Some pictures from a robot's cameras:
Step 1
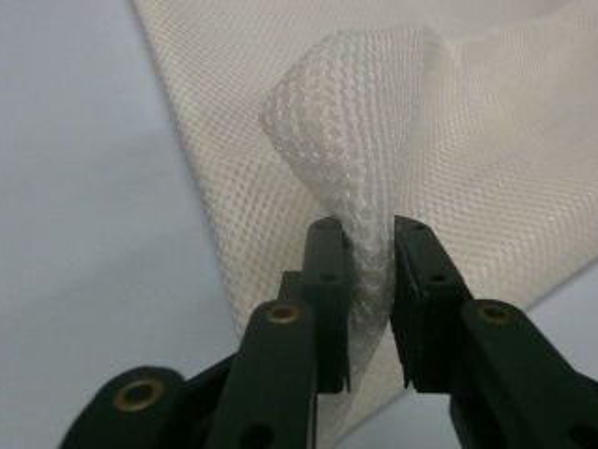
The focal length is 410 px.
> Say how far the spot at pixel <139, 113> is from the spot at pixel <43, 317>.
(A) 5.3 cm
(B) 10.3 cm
(B) 10.3 cm
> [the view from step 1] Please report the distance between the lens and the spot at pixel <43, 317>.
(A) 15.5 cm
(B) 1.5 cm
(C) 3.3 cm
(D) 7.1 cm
(A) 15.5 cm
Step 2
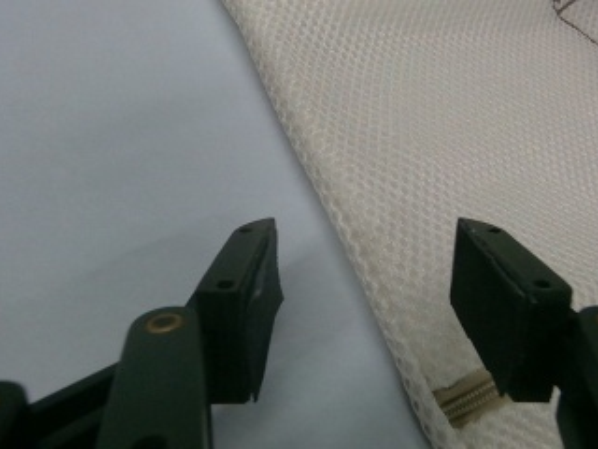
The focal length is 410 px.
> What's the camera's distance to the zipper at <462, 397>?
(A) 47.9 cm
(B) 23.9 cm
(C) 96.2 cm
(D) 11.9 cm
(D) 11.9 cm
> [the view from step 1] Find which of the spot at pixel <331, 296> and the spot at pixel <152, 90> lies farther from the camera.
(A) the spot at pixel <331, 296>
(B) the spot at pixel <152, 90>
(B) the spot at pixel <152, 90>
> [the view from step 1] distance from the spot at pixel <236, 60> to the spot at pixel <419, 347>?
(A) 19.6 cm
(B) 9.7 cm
(A) 19.6 cm
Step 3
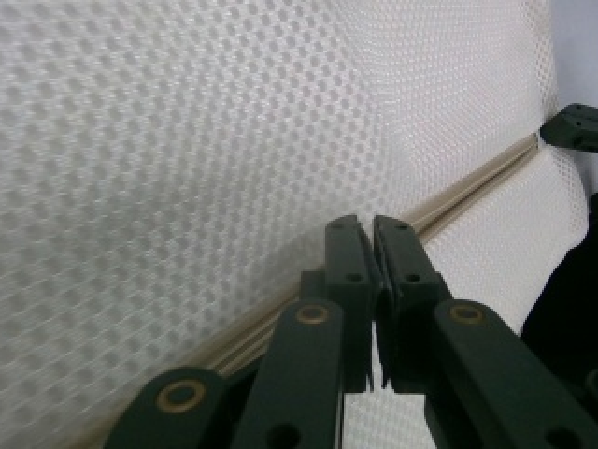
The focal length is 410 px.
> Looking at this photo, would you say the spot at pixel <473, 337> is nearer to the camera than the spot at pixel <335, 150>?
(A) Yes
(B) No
(A) Yes
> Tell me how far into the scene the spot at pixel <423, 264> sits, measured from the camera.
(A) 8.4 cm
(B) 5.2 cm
(A) 8.4 cm
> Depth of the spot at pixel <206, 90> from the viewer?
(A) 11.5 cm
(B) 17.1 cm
(A) 11.5 cm
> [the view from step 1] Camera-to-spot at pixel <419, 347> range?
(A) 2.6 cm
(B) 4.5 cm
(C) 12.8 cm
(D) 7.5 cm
(D) 7.5 cm
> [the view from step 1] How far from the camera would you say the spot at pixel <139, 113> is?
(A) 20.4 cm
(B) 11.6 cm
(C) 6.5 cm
(A) 20.4 cm
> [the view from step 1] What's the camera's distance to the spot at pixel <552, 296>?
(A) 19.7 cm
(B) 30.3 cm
(A) 19.7 cm
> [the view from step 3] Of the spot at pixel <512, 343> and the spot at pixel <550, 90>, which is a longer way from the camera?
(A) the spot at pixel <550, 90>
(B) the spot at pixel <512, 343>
(A) the spot at pixel <550, 90>
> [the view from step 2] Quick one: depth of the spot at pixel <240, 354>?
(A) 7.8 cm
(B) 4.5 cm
(A) 7.8 cm
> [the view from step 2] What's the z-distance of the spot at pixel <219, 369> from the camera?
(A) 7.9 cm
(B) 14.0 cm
(A) 7.9 cm
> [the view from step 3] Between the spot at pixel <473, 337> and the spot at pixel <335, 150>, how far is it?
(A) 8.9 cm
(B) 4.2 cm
(A) 8.9 cm
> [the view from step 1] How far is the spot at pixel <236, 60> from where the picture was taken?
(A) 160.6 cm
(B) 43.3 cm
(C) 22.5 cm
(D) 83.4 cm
(C) 22.5 cm
